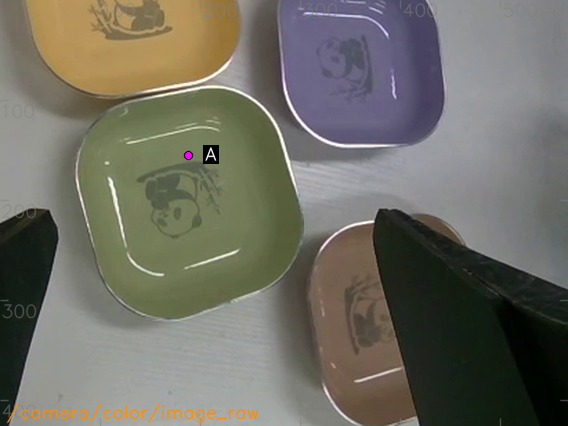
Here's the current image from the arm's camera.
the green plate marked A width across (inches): 5.7
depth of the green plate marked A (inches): 15.2
